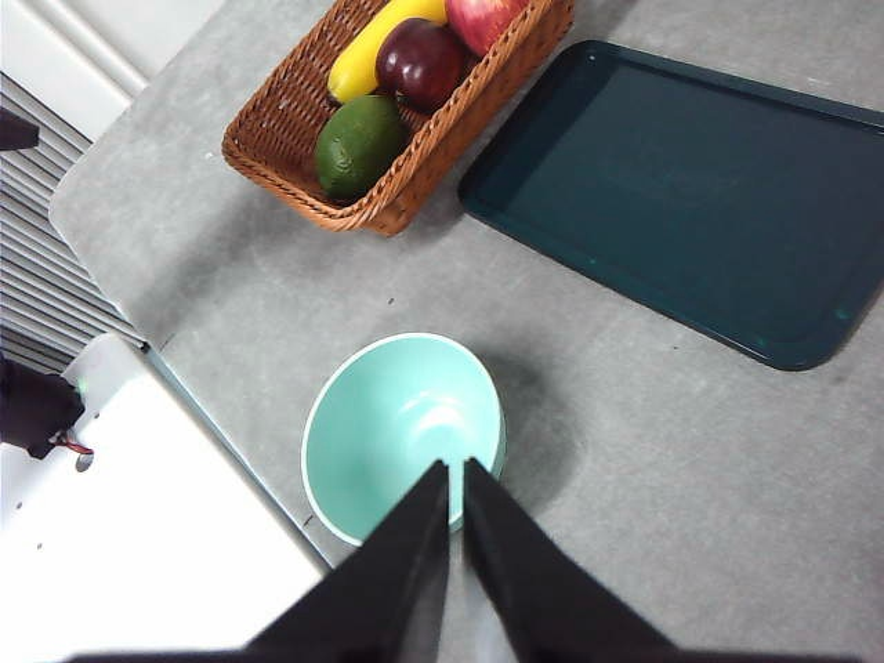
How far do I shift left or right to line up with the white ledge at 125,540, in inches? Maybe 9.4 in left.
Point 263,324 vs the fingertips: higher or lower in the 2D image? Point 263,324 is higher in the 2D image.
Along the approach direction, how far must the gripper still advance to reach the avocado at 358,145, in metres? The avocado at 358,145: 0.378 m.
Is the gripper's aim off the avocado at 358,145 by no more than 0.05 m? no
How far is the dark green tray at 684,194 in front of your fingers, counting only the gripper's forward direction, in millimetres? Estimated 289 mm.
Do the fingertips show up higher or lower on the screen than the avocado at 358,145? In the 2D image, the fingertips appear lower than the avocado at 358,145.
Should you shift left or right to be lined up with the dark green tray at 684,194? Going by the photo, right.
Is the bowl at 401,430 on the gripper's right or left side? I'm going with left.
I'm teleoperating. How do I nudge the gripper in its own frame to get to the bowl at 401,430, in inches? It's 1.3 in left, 5.1 in down and 9.5 in forward in the gripper's frame.
